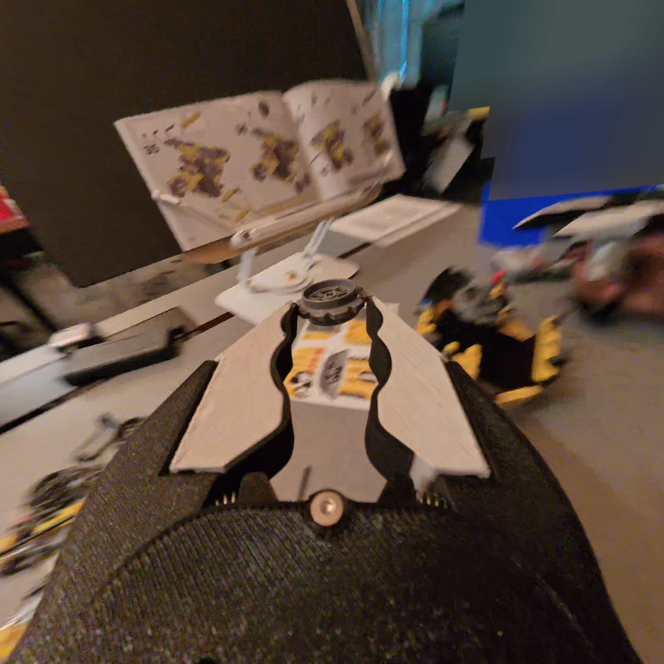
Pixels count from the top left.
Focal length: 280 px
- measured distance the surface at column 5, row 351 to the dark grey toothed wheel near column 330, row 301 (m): 2.366
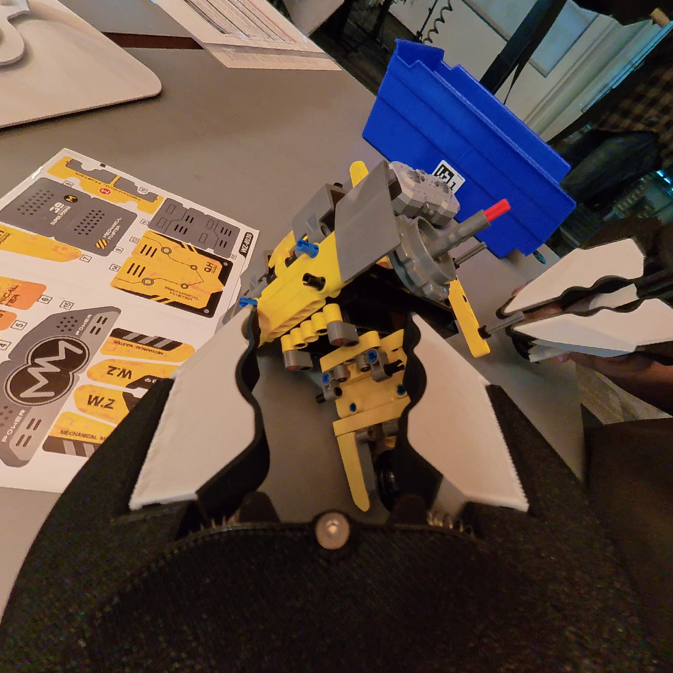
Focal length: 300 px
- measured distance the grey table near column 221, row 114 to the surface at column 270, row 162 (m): 0.067
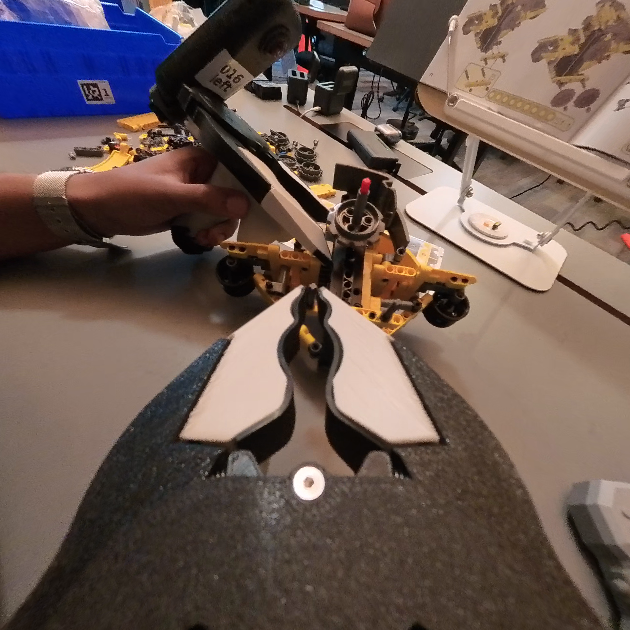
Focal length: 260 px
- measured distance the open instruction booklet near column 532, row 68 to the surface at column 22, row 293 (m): 0.510
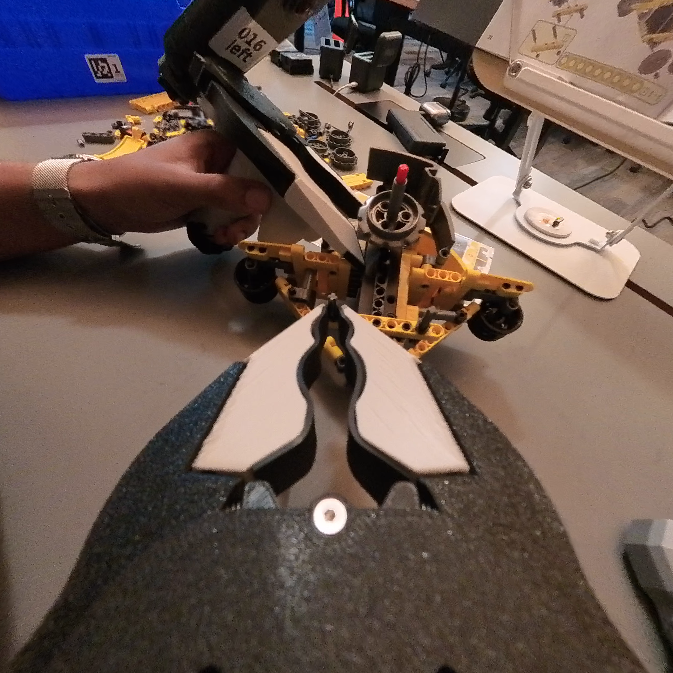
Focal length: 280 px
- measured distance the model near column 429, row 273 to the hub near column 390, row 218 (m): 0.047
